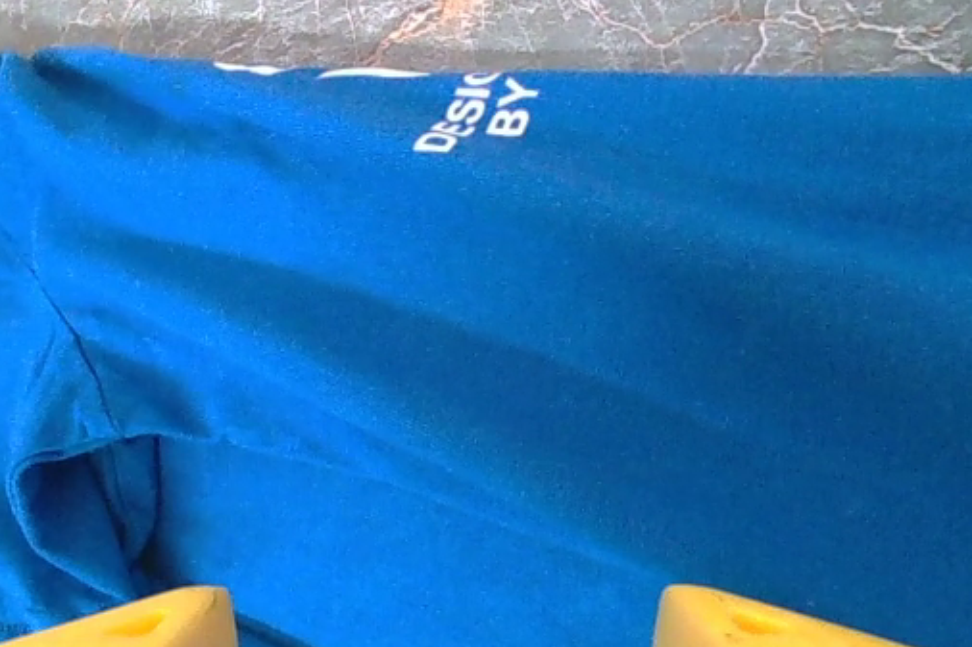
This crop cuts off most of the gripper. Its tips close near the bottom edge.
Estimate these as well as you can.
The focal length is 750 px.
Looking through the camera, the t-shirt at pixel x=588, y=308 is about 13.0 centimeters away.
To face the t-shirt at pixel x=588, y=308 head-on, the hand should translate 2.5 centimeters to the right and 2.0 centimeters up.
